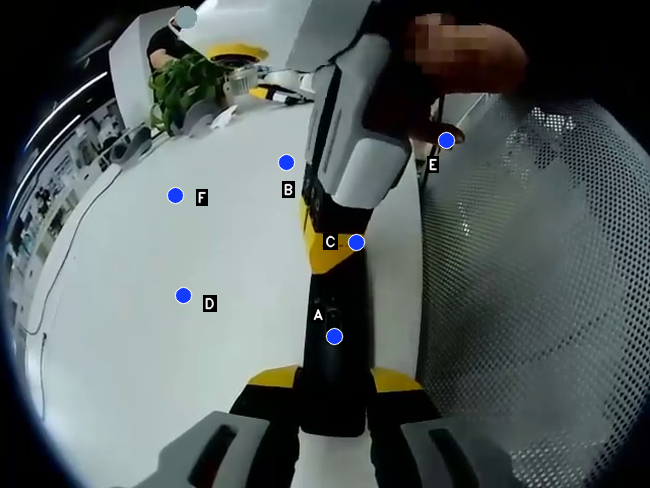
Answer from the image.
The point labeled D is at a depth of six inches.
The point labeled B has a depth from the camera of ten inches.
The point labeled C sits five inches from the camera.
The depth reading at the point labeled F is nine inches.
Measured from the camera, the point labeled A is five inches away.
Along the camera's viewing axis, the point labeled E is four inches out.
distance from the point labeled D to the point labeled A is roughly five inches
